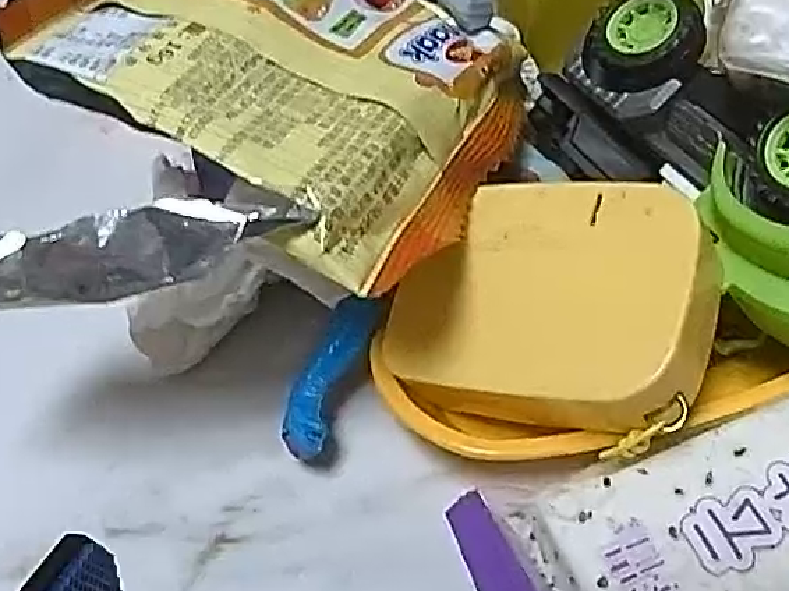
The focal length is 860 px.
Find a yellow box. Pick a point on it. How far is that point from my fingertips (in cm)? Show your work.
Where the fingertips would meet: at (466, 531), depth: about 13.1 cm
Yellow box: at (559, 308), depth: about 15.5 cm
Ahead = object depth - fingertip depth = 15.5 - 13.1 = 2.4 cm
Right of the fingertips: about 1.7 cm
Down from the fingertips: about -3.5 cm
Distance = sqrt(ahead^2 + right^2 + down^2) = sqrt(2.4^2 + 1.7^2 + (-3.5)^2) = 4.6 cm
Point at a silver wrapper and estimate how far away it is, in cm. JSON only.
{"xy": [99, 266], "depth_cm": 14.2}
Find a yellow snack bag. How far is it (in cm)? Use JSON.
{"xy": [253, 71], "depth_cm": 15.9}
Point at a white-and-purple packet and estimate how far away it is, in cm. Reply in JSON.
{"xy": [768, 531], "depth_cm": 14.1}
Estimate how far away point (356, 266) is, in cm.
14.5
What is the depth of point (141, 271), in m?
0.14
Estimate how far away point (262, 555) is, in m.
0.16
